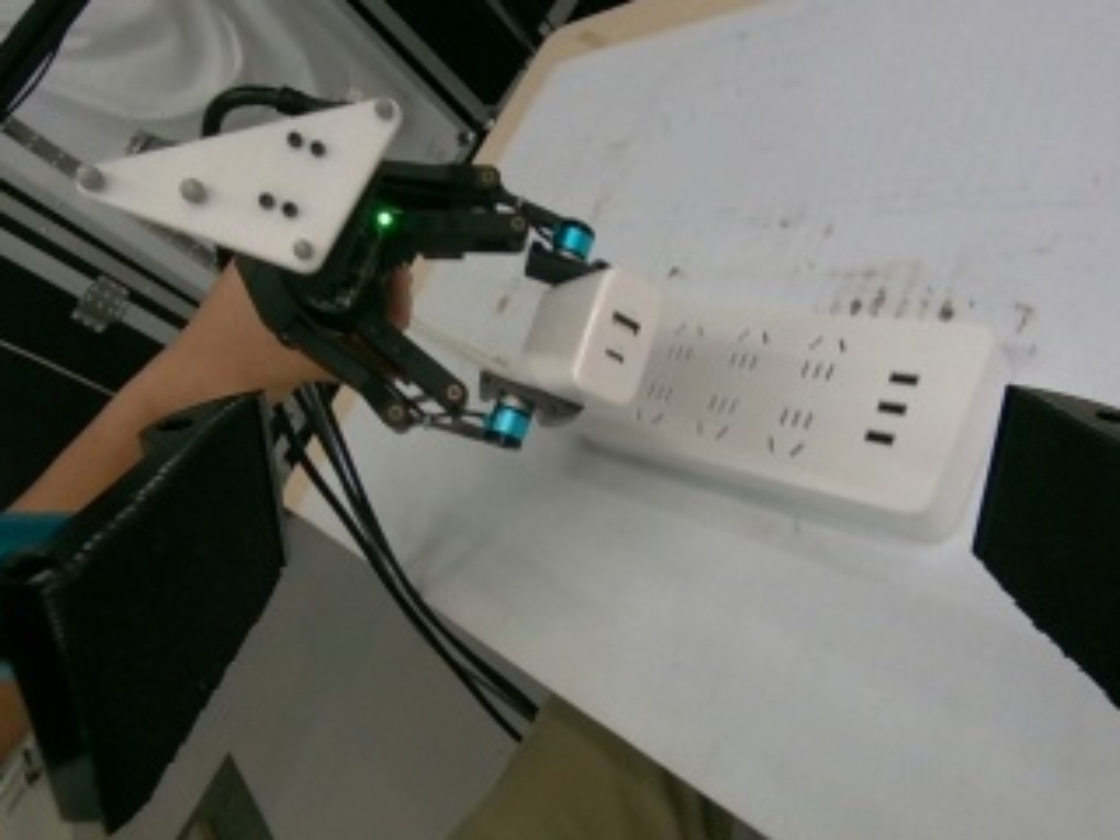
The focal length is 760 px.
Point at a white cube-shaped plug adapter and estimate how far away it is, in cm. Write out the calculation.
Pixel: (593, 337)
Opposite edges: (570, 400), (613, 270)
Apparent size = √((613 − 570)² + (400 − 270)²) = 137 px
Real size ≈ 4.8 cm
Depth = focal length × real size ÷ apparent size = 760 × 4.8 ÷ 137 = 26.6 cm
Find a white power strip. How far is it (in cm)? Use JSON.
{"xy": [824, 411], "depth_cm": 33.4}
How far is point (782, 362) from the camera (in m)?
0.362
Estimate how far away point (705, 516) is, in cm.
38.4
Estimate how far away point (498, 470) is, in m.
0.508
